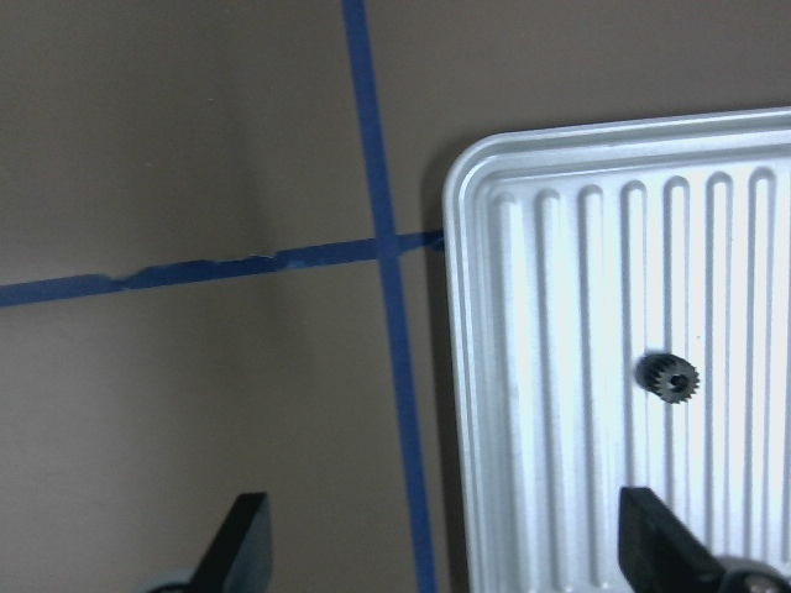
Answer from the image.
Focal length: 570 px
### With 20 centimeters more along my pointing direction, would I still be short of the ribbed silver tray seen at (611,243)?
no

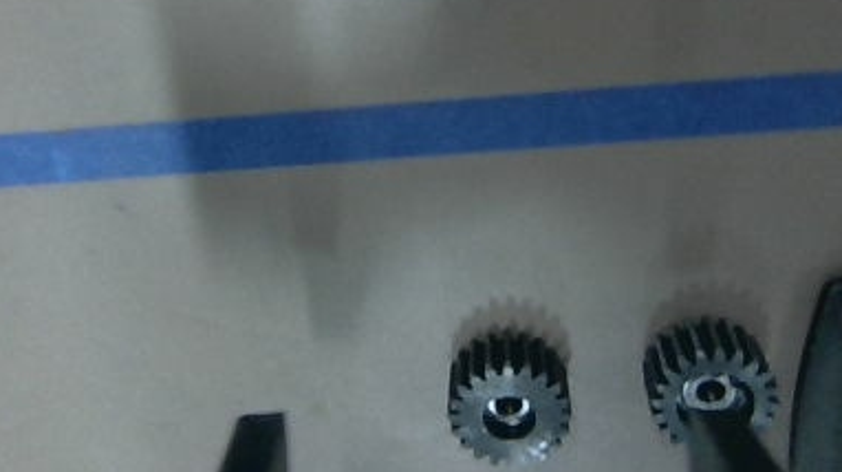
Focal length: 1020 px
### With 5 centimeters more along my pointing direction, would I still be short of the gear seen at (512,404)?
no

